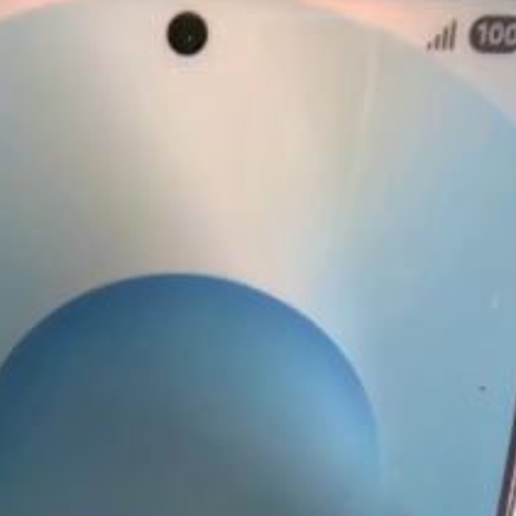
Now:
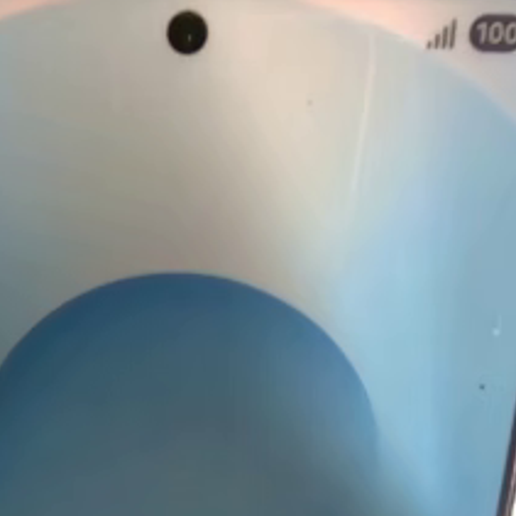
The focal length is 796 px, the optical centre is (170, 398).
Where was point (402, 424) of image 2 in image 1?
moved
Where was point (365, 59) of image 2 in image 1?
moved
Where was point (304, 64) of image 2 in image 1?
moved
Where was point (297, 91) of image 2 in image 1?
moved
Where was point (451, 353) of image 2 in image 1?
moved
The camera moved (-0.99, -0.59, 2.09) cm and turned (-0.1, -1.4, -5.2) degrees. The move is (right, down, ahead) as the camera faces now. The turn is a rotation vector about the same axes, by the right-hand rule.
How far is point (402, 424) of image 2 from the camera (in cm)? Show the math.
Same point in image 1: it moved, so can't triangulate
Depth by eye ≈ 8.1 cm
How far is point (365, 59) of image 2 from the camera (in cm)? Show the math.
Same point in image 1: it moved, so can't triangulate
Depth by eye ≈ 7.0 cm
